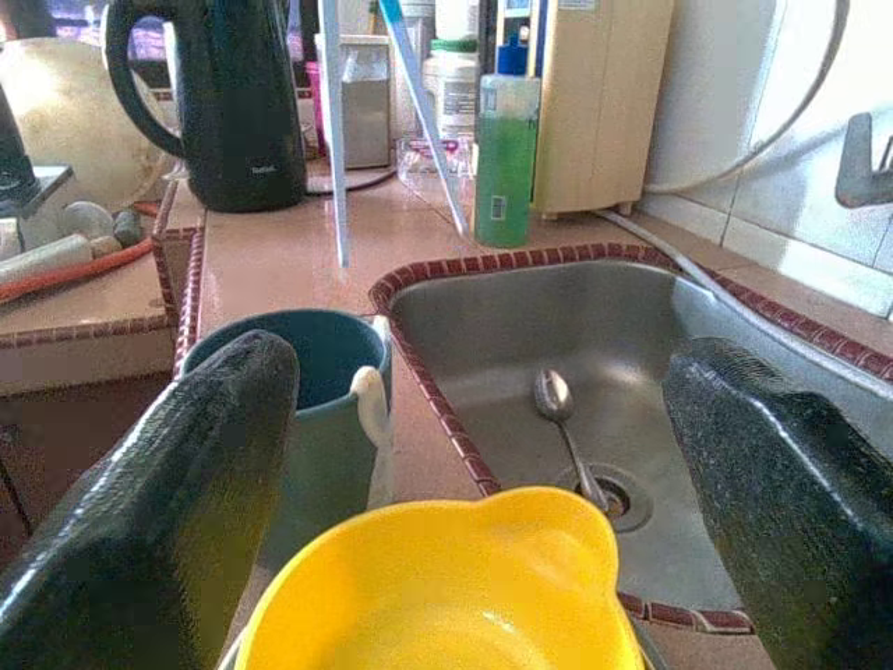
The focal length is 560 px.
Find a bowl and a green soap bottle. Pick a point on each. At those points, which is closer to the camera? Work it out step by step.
Bowl: at (448, 585), depth: about 19.1 cm
Green soap bottle: at (505, 138), depth: about 55.3 cm
Depths: 19.1 < 55.3
Answer: bowl
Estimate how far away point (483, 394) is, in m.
0.605
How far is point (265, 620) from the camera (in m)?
0.157
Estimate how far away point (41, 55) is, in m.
0.870
